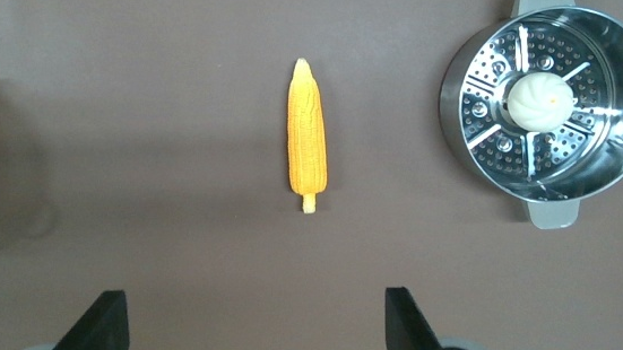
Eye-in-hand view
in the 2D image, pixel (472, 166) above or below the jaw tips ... Above.
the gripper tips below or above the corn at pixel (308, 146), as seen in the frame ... Below.
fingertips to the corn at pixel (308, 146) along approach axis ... 408 mm.
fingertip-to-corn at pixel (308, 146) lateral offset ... Right 42 mm.
